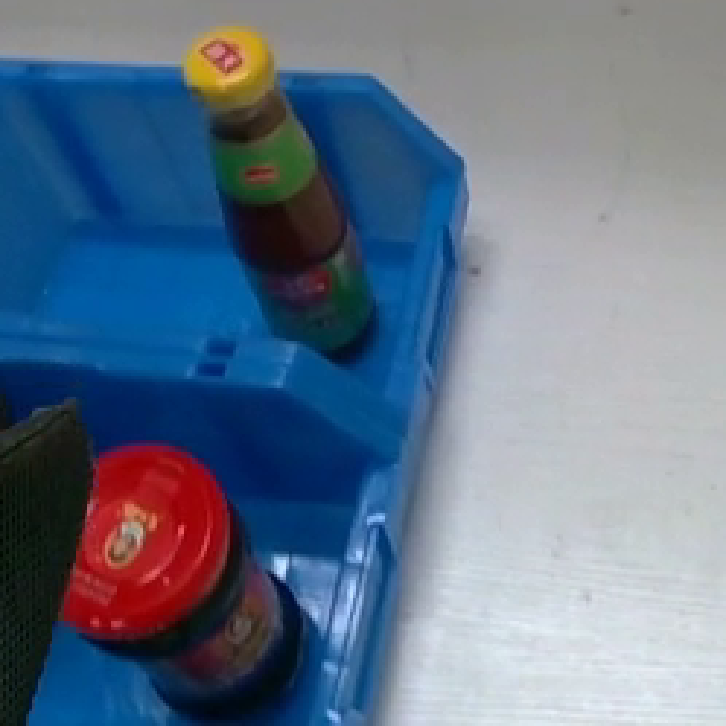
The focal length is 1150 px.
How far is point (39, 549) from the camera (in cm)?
13.4
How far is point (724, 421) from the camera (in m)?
0.527
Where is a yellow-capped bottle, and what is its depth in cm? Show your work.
Location: (287, 223)
Endpoints: (224, 218), (325, 173)
Size in pixels = sqrt((325 - 224)^2 + (218 - 173)^2) = 111 px
Physical size ≈ 4.5 cm
Distance from the camera = focal length * physical size / size in pixels = 1150 * 4.5 / 111 = 46.6 cm
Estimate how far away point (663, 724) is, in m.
0.455
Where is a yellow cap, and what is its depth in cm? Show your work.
Location: (228, 68)
Endpoints: (185, 77), (273, 59)
Size in pixels = sqrt((273 - 185)^2 + (77 - 59)^2) = 90 px
Physical size ≈ 3.2 cm
Distance from the camera = focal length * physical size / size in pixels = 1150 * 3.2 / 90 = 40.9 cm
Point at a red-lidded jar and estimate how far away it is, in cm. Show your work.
Location: (170, 593)
Endpoints: (94, 641), (244, 540)
Size in pixels = sqrt((244 - 94)^2 + (641 - 540)^2) = 181 px
Physical size ≈ 5.6 cm
Distance from the camera = focal length * physical size / size in pixels = 1150 * 5.6 / 181 = 35.6 cm
